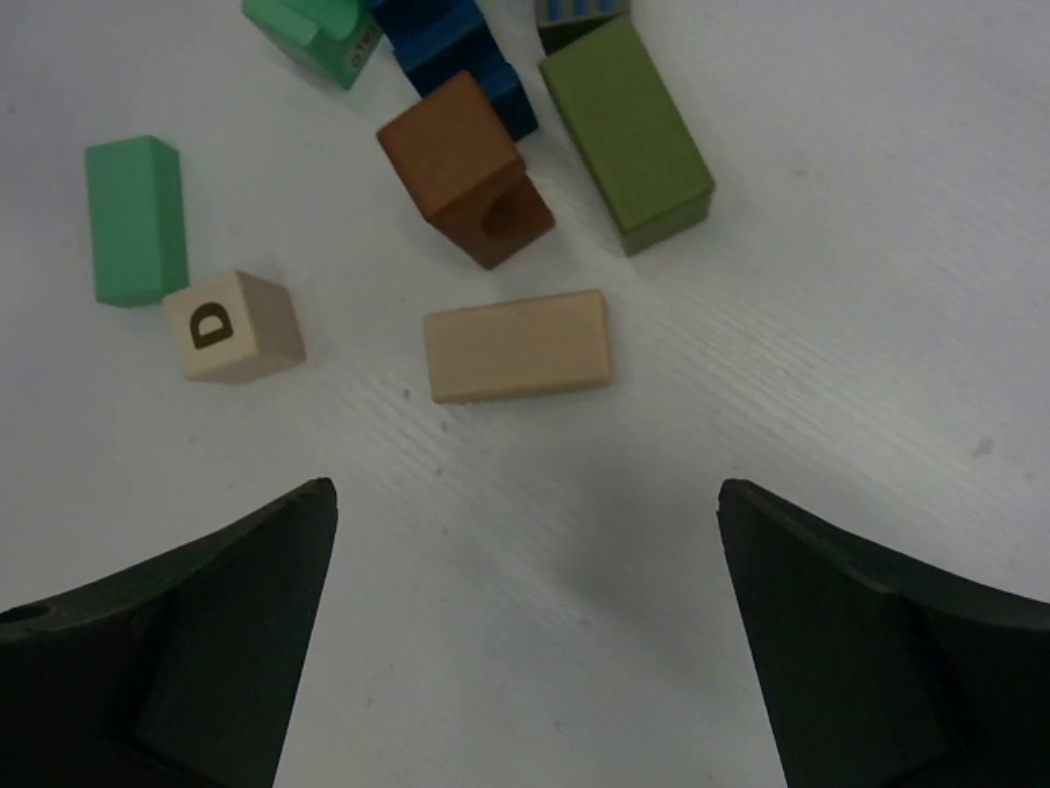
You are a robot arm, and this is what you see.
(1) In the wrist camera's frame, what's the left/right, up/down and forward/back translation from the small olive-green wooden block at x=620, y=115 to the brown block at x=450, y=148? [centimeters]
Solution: left by 4.6 centimetres, down by 1.7 centimetres, back by 2.0 centimetres
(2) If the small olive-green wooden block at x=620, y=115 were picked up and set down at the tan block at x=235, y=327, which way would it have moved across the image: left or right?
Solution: left
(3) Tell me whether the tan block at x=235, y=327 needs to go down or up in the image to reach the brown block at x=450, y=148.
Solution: up
